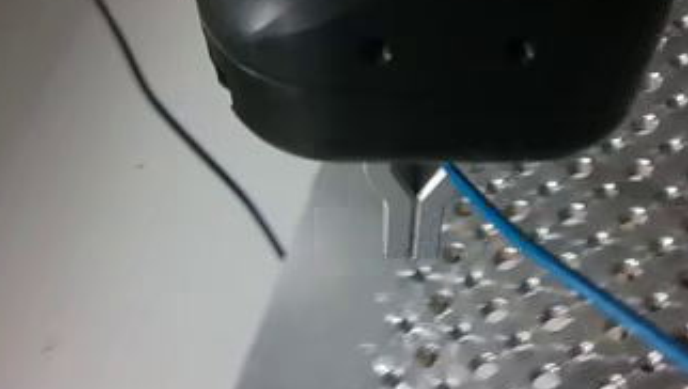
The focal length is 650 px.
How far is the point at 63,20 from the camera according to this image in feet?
5.731

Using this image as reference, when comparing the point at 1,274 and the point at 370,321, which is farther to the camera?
the point at 1,274

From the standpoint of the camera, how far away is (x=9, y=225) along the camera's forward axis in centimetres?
139.4

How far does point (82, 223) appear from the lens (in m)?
1.319

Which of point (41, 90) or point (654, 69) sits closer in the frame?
point (654, 69)

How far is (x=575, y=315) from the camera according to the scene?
0.705 feet

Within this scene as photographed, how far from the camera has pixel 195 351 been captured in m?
1.056

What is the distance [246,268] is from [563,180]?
2.945 feet

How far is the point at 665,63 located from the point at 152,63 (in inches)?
52.80

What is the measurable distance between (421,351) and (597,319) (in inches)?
2.37

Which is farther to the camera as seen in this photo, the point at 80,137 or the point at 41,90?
the point at 41,90

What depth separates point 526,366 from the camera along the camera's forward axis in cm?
21.2

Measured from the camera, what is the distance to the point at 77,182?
1.387 m

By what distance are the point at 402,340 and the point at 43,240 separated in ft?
4.150

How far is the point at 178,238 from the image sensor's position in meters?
1.198

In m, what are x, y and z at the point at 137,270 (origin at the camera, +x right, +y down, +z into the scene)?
(-0.376, 0.139, 1.195)

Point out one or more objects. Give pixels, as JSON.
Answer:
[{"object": "cable", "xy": [599, 296]}]

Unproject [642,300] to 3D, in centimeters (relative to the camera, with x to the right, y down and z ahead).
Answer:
(9.7, 3.5, 20.9)
